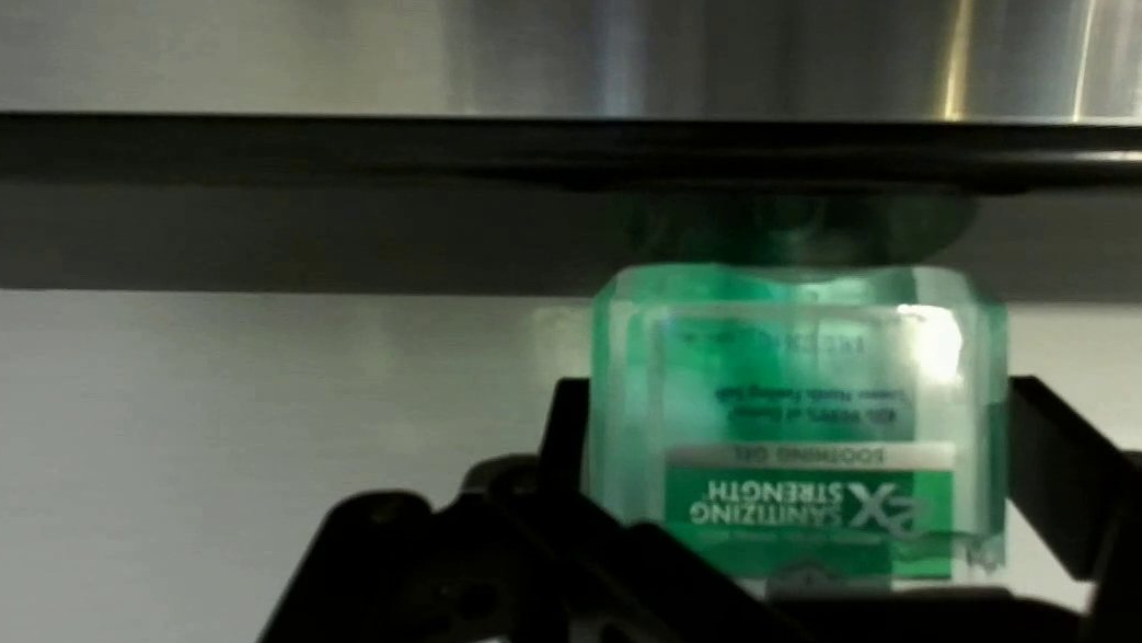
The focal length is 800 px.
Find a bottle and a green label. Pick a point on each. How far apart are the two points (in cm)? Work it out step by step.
Bottle: at (798, 424), depth ≈ 13.3 cm
Green label: at (832, 509), depth ≈ 12.9 cm
Offset across the image ≈ 1.4 cm
Depth offset = 13.3 - 12.9 = 0.4 cm
Total distance = sqrt(offset across the image^2 + depth offset^2) = sqrt(1.4^2 + 0.4^2) = 1.5 cm
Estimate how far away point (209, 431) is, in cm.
22.1
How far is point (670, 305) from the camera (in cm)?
13.7
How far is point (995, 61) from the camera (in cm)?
12.1
